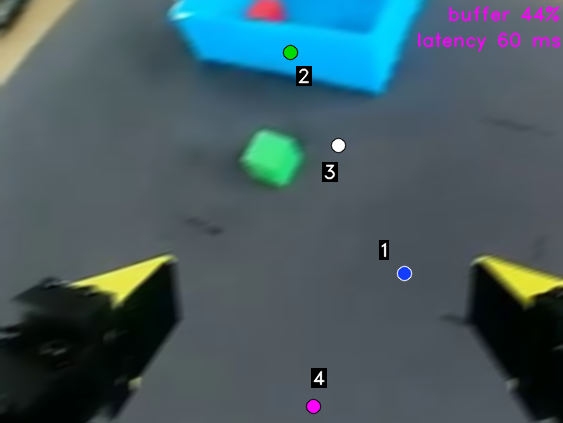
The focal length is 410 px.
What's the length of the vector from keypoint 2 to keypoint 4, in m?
0.289 meters or so.
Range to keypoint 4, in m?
It's roughly 0.260 meters from the lens.
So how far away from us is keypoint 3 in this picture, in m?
Around 0.335 meters.
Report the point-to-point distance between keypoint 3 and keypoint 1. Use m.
About 0.121 meters apart.
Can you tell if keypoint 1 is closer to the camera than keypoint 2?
Yes
